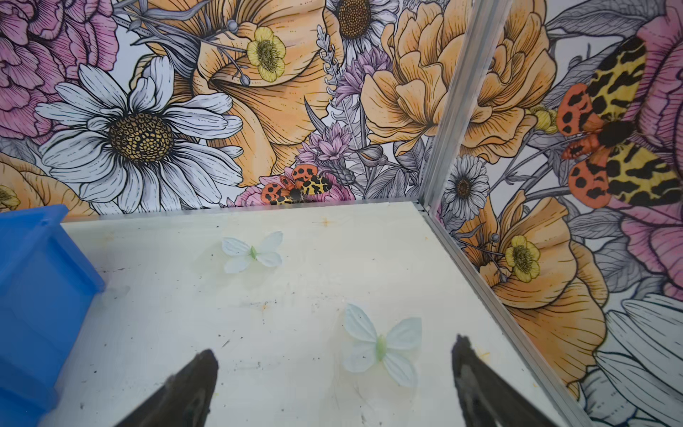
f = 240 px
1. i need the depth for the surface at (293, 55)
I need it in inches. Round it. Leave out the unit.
15
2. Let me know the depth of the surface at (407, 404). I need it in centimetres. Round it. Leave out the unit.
25
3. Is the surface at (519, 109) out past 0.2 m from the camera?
Yes.
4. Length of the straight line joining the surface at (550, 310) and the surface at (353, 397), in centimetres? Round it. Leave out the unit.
29
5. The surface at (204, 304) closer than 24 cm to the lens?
No.
